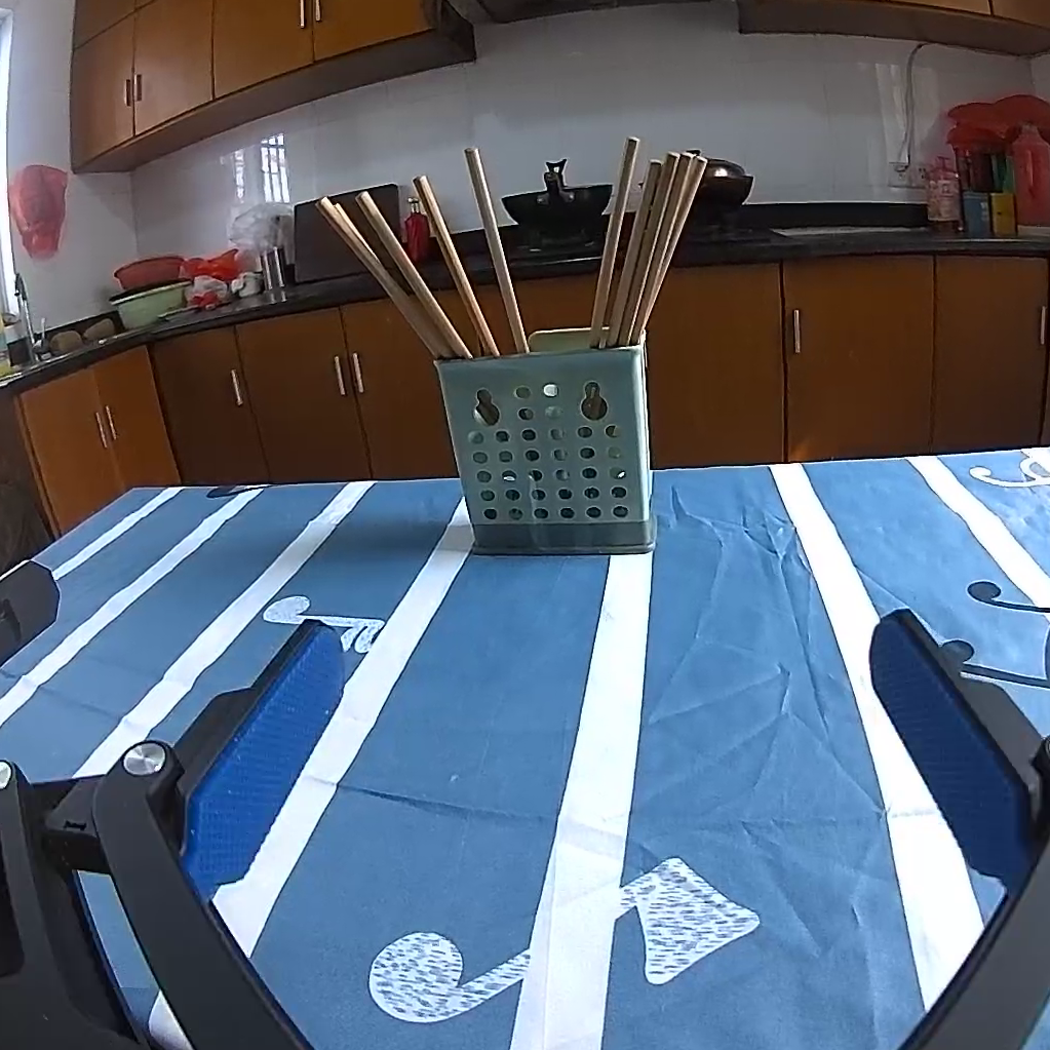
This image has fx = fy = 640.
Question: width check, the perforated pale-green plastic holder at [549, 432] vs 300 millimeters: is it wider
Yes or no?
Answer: no

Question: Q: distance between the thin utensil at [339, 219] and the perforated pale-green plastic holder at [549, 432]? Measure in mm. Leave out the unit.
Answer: 187

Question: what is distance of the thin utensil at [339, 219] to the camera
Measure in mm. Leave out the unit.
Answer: 326

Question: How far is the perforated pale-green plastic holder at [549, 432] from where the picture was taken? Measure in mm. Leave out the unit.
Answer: 405

